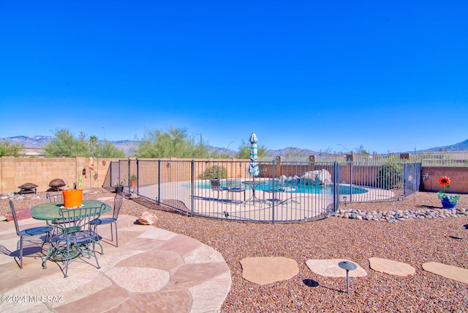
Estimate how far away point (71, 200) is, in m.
3.625
